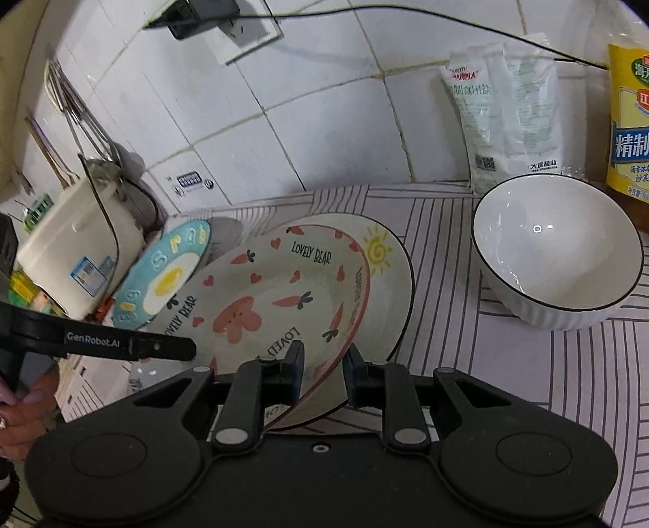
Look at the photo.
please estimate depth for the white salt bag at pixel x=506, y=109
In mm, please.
Around 184 mm.
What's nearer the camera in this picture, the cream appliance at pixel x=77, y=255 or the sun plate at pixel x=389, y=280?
The sun plate.
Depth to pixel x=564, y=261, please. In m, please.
Around 0.177 m.
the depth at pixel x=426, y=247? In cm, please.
Around 25.5 cm.
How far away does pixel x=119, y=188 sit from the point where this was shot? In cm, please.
Around 47.9 cm.
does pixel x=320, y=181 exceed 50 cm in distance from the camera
No.
